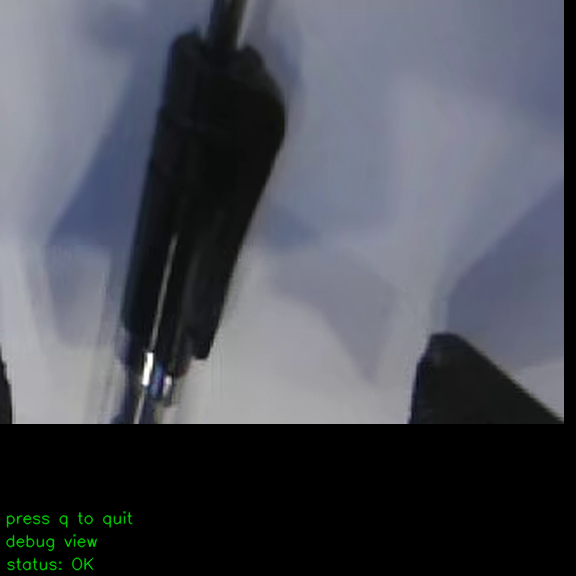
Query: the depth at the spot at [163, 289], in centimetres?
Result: roughly 11.5cm
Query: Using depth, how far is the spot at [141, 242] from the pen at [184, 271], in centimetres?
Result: roughly 0.7cm
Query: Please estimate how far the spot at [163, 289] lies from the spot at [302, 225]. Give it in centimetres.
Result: roughly 2.2cm
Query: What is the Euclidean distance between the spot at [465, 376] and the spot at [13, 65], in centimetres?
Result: roughly 7.0cm
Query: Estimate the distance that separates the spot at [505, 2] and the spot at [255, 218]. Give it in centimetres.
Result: roughly 4.3cm
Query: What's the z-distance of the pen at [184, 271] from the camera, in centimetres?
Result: roughly 11.4cm
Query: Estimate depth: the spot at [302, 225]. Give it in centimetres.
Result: roughly 12.1cm
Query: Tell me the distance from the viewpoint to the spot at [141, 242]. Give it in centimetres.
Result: roughly 11.4cm
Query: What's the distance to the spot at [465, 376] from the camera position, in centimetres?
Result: roughly 10.5cm
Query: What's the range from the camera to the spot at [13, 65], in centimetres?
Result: roughly 11.0cm
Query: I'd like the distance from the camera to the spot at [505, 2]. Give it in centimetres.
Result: roughly 10.4cm
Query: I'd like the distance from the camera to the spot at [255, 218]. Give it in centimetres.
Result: roughly 12.1cm
